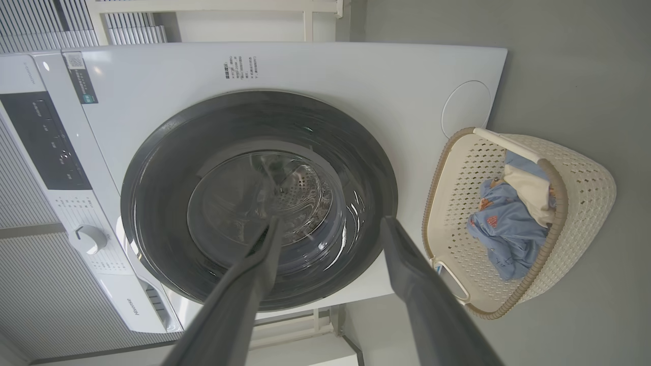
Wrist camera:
camera depth of the door near column 259, row 198 (centimeters) ... 50.3
the surface at column 176, row 262 distance to camera (centimeters) ... 46.1
depth at the surface at column 542, row 92 (centimeters) ... 40.0
real distance the door near column 259, row 198 to the surface at column 409, row 141 (centimeters) ... 31.3
which farther the surface at column 592, row 116 or the surface at column 450, row 130 ... surface at column 450, row 130
more distant of the surface at column 409, row 141 / the surface at column 204, row 130 ... surface at column 409, row 141
the surface at column 405, row 97 camera distance (centimeters) ... 43.0
